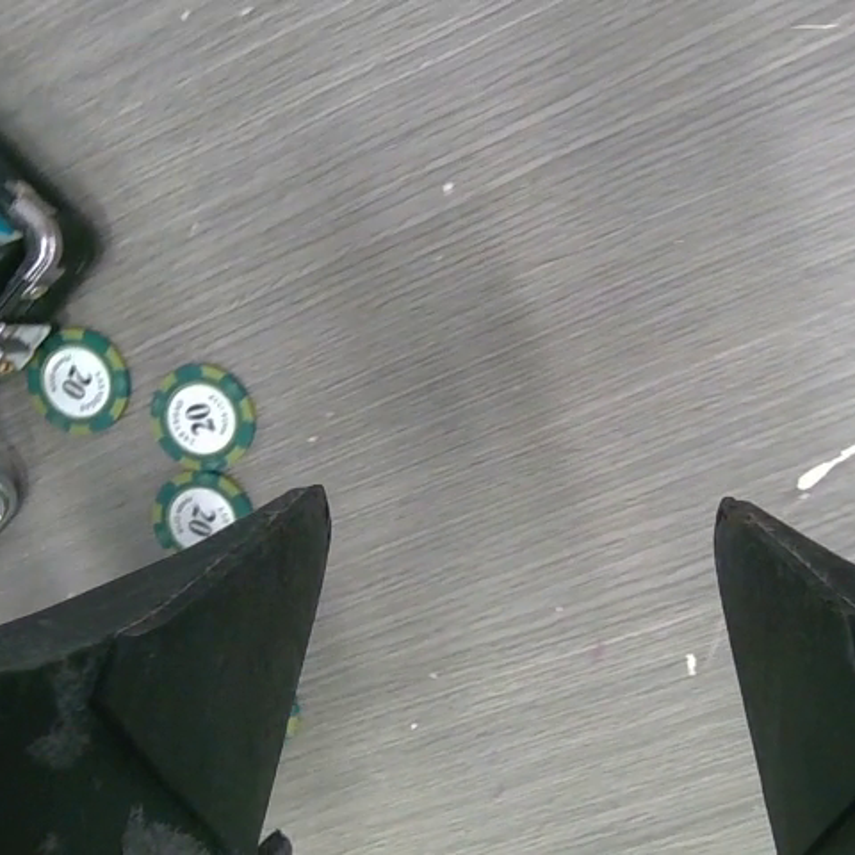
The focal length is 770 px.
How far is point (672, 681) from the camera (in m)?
0.291
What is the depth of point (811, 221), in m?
0.259
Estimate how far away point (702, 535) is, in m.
0.281
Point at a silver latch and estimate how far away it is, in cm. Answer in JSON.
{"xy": [9, 346], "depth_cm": 26.1}
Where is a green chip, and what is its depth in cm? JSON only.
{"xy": [203, 405], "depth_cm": 28.4}
